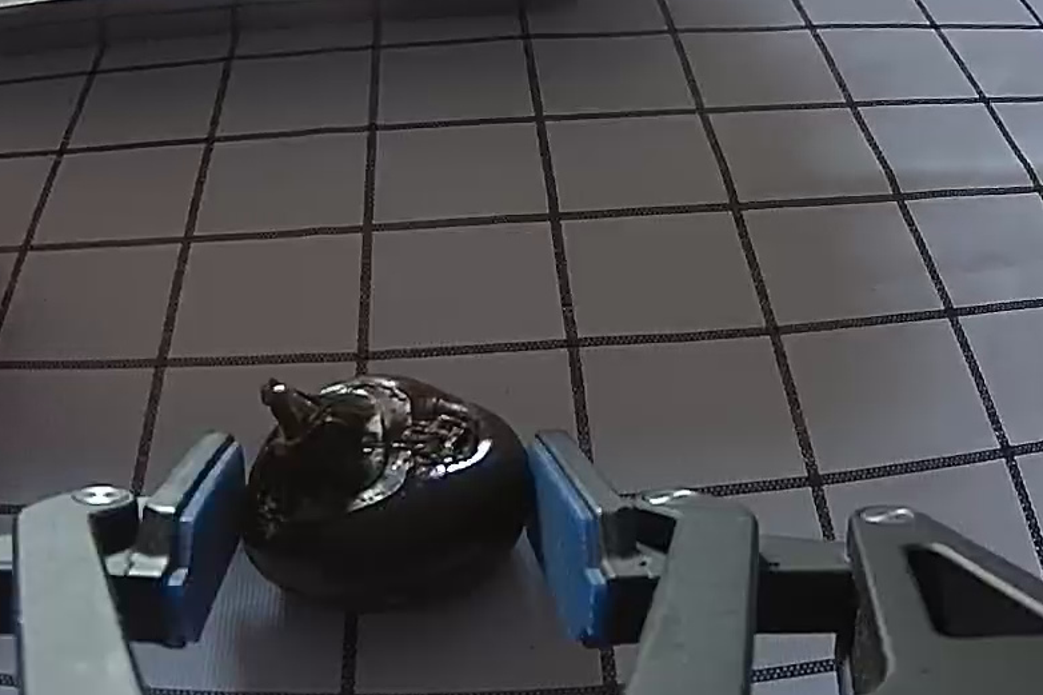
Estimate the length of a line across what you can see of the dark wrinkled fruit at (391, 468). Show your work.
True size ≈ 3.1 cm
Edges: (377, 606), (401, 378)
Apparent size = √((401 - 377)² + (606 - 378)²) = 229 px
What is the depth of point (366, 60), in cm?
26.3
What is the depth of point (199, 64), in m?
0.269
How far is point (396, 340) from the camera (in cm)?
19.3
